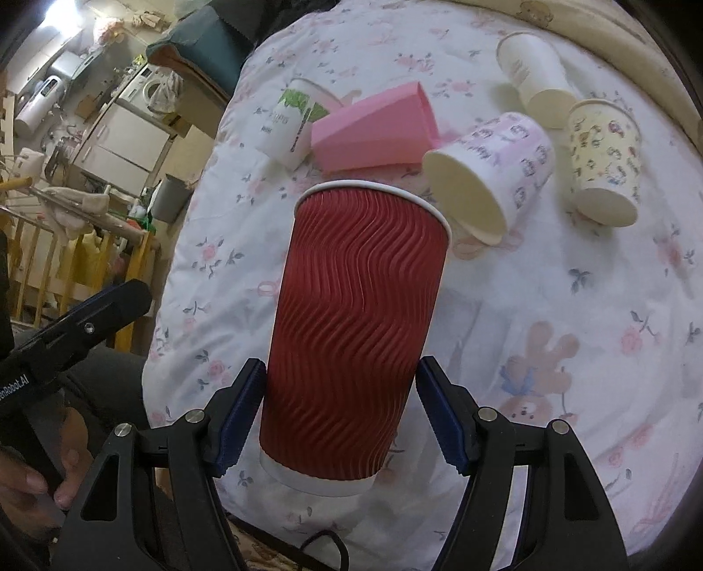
Q: 100 mm of clearance, enough for the red ribbed paper cup?
A: yes
Q: distance the red ribbed paper cup at <367, 252> and the pink carton at <389, 128>
In millimeters, please.
A: Around 118 mm.
Q: Is it the red ribbed paper cup or the pink carton that's farther from the camera?
A: The pink carton is more distant.
